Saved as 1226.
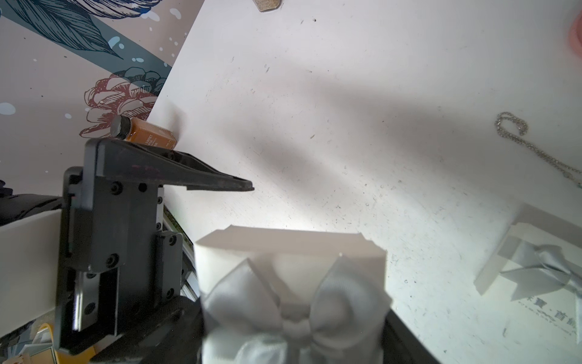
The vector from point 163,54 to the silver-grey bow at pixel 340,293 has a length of 26.9 inches.
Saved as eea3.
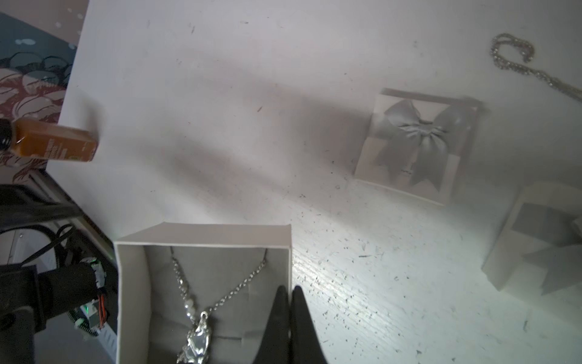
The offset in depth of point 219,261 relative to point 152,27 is -8.5 inches.
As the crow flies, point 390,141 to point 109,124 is 17.2 inches.
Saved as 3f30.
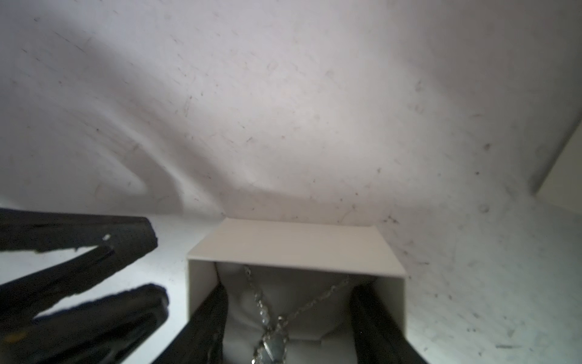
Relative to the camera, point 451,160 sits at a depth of 3.3 inches.
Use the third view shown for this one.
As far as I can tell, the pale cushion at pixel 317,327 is 3.6 inches from the camera.
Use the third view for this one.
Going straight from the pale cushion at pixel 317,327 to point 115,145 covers 5.0 inches.
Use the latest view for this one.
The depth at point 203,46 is 3.4 inches.
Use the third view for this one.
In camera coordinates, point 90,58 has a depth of 3.7 inches.
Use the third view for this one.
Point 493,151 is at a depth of 3.2 inches.
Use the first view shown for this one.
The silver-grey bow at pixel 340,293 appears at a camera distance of 2.6 inches.
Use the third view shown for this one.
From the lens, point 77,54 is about 3.7 inches away.
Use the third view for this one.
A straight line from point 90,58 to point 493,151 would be 7.0 inches long.
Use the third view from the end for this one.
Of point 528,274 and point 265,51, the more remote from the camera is point 265,51.
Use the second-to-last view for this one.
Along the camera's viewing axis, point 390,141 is 6.8 inches out.
